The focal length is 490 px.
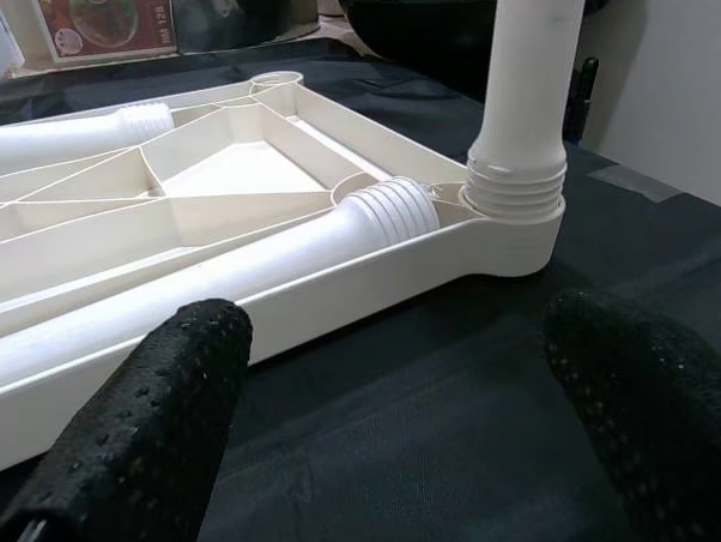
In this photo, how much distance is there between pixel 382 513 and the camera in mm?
157

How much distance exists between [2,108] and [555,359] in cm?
59.4

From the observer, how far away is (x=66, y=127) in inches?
13.68

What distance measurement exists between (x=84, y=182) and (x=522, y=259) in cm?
26.8

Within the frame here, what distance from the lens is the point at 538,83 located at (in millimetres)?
215

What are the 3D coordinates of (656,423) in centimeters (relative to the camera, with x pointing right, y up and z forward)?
(4.1, -2.1, 6.7)

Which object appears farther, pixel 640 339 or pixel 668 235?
pixel 668 235

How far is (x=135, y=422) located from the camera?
6.2 cm

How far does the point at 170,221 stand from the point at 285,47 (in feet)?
1.818

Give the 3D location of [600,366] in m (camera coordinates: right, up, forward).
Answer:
(0.040, -0.016, 0.081)

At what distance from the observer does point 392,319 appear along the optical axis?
0.236m

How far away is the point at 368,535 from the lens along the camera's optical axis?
0.152 m

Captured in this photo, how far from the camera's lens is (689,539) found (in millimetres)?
62

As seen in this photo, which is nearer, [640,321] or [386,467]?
[640,321]

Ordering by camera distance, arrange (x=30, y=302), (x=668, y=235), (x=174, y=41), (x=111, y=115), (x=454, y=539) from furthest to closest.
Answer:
(x=174, y=41) → (x=111, y=115) → (x=668, y=235) → (x=30, y=302) → (x=454, y=539)

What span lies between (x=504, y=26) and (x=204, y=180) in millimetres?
239

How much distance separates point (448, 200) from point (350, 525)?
0.536 feet

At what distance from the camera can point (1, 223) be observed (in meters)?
0.269

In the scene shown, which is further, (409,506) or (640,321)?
(409,506)

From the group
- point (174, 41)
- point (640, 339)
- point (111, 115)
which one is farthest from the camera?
point (174, 41)

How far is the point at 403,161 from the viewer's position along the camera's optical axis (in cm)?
32.4

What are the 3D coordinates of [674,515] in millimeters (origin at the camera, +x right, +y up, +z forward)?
(42, -32, 65)

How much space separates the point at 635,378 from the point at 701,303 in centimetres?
20.1
